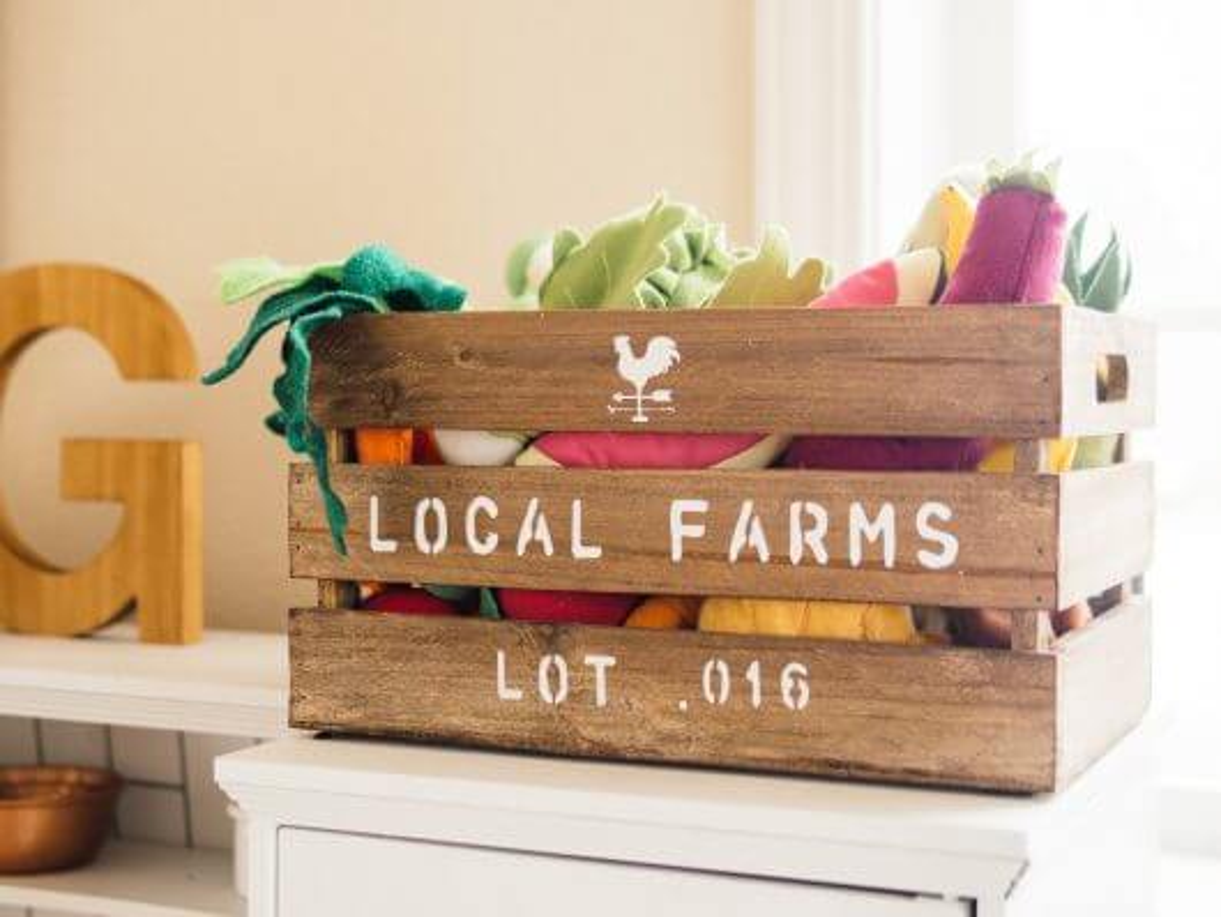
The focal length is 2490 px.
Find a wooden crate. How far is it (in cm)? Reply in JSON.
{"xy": [703, 514], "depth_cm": 99.0}
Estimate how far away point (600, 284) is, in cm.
105.5
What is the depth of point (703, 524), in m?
0.991
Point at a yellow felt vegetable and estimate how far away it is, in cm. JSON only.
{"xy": [809, 618], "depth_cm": 99.0}
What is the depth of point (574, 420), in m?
1.009
